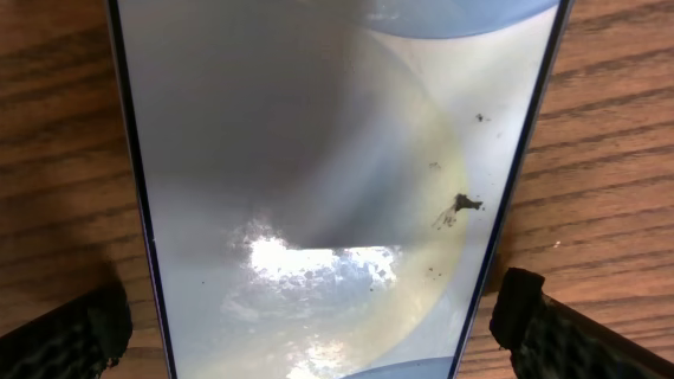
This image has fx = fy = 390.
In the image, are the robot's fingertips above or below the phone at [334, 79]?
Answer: below
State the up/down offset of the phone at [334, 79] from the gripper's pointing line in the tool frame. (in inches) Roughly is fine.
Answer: 2 inches up
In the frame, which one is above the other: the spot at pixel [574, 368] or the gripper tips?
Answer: the gripper tips
